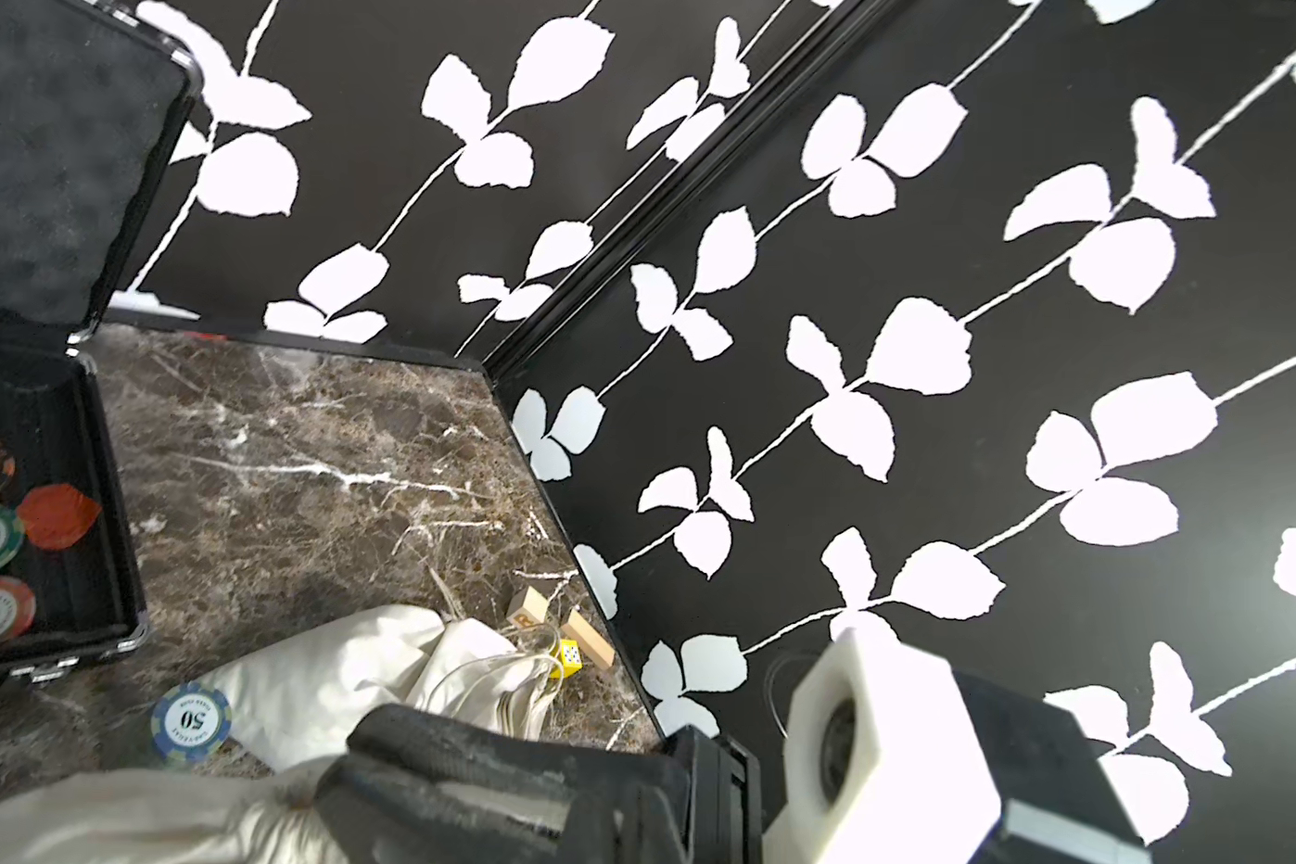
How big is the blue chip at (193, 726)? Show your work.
Physical span: about 3.9 cm
Edges: (163, 696), (215, 749)
Span in pixels = sqrt((215 - 163)^2 + (749 - 696)^2) = 74 px
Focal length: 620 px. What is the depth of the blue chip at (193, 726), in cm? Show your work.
Depth = focal length * physical span / span in pixels = 620 * 3.9 / 74 = 32.7 cm
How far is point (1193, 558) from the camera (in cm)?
57.1
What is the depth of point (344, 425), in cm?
63.4
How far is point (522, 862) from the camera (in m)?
0.126
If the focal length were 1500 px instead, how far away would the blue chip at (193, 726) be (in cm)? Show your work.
Depth = focal length * physical span / span in pixels = 1500 * 3.9 / 74 = 79.1 cm
